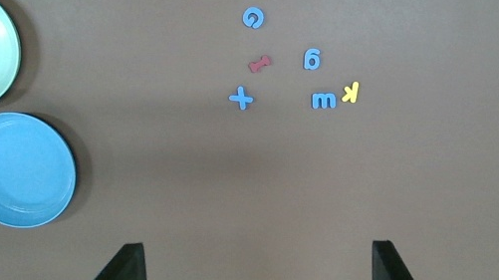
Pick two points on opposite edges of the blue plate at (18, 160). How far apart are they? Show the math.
Real size ≈ 19.3 cm
Edges: (19, 114), (19, 226)
Size in the image = 226 - 114 = 112 px
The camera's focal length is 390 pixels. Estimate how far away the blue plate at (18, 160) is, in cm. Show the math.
Depth = focal length * real size / size in the image = 390 * 19.3 / 112 = 67.2 cm
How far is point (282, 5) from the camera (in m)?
0.599
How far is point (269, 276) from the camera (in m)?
0.671
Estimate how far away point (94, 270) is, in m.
0.680
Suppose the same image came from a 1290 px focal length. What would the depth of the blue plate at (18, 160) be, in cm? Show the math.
Depth = focal length * real size / size in the image = 1290 * 19.3 / 112 = 222.3 cm
